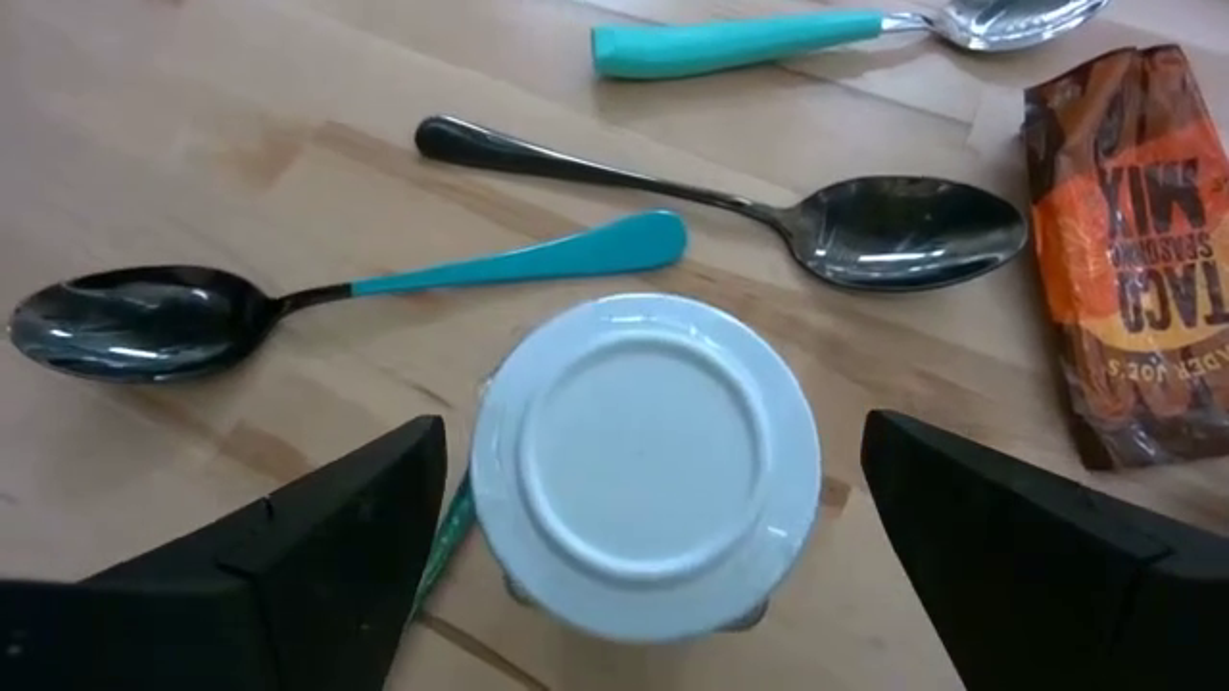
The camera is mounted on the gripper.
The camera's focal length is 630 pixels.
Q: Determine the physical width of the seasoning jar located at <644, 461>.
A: 0.043m
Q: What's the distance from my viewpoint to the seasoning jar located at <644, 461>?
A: 0.078m
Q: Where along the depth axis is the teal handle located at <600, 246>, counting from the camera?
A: 0.210m
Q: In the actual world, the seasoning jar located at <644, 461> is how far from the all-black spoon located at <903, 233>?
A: 0.142m
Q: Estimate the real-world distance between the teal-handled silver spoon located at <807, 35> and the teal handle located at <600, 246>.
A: 0.115m
